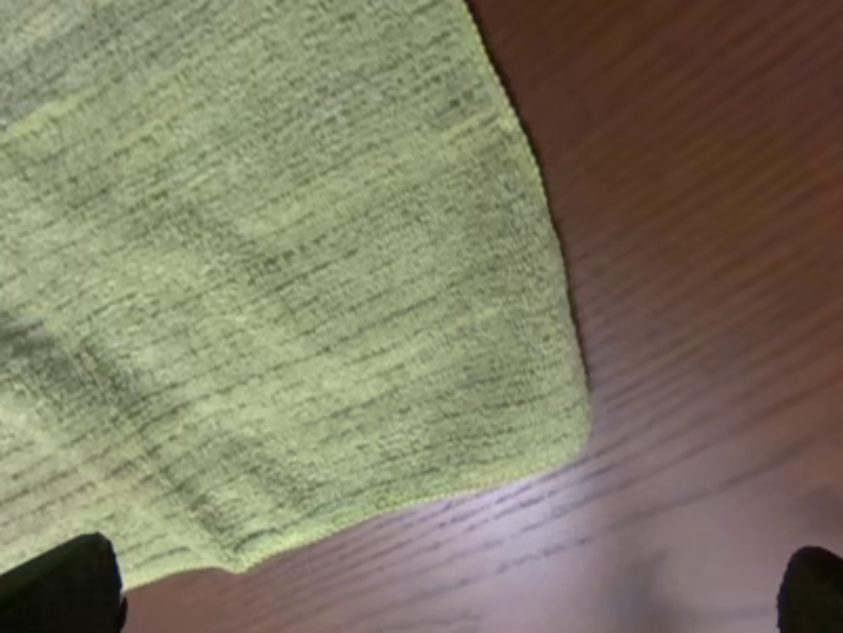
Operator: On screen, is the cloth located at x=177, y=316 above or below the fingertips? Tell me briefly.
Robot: In the photo, the cloth located at x=177, y=316 is above the fingertips.
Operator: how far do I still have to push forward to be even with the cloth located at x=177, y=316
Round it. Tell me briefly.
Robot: To be level with the cloth located at x=177, y=316, the gripper must still advance 12 cm.
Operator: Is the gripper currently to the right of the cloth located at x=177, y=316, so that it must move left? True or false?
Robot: True.
